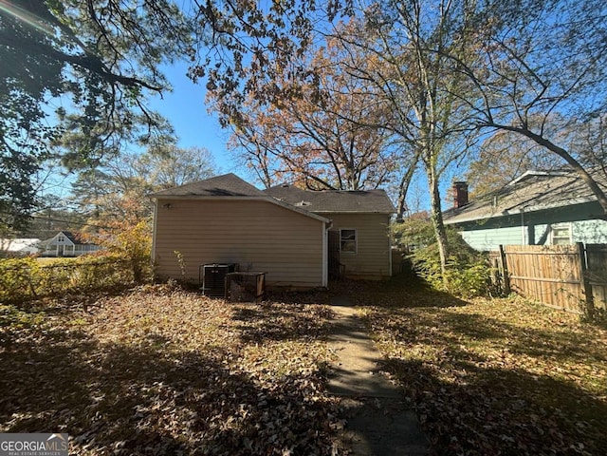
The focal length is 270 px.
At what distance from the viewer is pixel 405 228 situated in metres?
12.6

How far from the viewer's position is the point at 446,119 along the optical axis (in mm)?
7074

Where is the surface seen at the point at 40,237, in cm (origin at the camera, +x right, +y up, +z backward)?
(-1159, -44, -1202)

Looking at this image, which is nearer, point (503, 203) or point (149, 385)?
point (149, 385)

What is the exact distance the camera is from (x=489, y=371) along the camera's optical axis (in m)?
3.77

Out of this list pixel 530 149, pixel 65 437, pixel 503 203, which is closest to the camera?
pixel 65 437

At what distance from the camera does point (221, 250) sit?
964 centimetres

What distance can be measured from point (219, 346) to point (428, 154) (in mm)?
7609

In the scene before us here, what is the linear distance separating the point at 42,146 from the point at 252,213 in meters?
5.53

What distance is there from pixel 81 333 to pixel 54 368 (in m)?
1.48

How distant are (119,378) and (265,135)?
59.5ft

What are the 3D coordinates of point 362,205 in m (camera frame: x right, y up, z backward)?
(2.75, 1.03, -12.67)

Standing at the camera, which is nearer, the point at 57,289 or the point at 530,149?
the point at 530,149

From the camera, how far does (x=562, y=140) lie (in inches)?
230

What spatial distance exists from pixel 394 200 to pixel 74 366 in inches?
972

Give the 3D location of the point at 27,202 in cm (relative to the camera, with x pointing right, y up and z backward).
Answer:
(-583, 53, -576)

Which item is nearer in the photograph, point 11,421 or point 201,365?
point 11,421

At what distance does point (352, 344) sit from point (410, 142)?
5926 mm

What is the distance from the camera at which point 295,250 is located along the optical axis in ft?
31.3

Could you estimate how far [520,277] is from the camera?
313 inches

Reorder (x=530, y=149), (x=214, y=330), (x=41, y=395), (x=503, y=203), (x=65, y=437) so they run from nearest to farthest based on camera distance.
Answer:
(x=65, y=437) → (x=41, y=395) → (x=214, y=330) → (x=530, y=149) → (x=503, y=203)

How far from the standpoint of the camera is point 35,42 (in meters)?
5.31

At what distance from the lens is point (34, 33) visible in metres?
5.39
